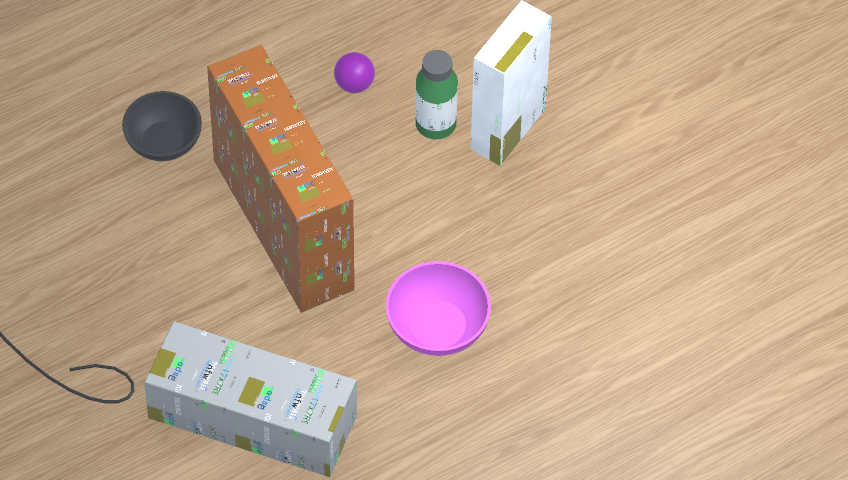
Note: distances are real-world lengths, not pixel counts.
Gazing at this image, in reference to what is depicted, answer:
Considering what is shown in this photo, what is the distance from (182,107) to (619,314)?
497 mm

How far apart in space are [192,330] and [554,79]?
0.503 meters

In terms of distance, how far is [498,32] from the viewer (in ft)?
11.564

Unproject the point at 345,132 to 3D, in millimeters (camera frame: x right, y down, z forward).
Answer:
(-80, -110, 3654)

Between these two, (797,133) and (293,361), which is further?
(797,133)

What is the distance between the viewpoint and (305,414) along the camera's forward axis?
339.4 centimetres

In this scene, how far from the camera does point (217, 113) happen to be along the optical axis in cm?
353.4

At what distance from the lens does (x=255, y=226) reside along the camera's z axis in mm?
3574

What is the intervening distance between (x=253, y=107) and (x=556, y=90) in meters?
0.372

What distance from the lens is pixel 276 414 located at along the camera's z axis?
133.61 inches

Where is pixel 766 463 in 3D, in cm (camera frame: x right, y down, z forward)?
(33.0, 21.5, 345.0)

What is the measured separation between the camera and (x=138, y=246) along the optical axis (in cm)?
357.7

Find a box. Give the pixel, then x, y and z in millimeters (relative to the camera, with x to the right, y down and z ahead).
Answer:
(251,399), at (-164, 151, 3402)

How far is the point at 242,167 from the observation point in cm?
352.5

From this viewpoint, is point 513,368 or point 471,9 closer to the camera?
point 513,368

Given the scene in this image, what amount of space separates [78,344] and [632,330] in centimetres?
54.4

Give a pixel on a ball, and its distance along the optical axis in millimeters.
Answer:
[354,72], 3648 millimeters

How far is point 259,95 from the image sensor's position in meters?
3.475
